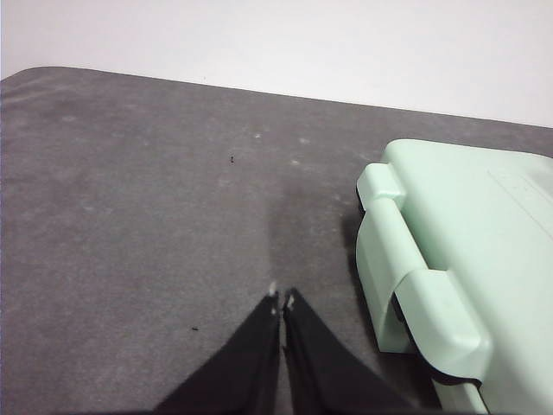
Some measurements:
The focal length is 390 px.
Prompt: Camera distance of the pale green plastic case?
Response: ~22.2 cm.

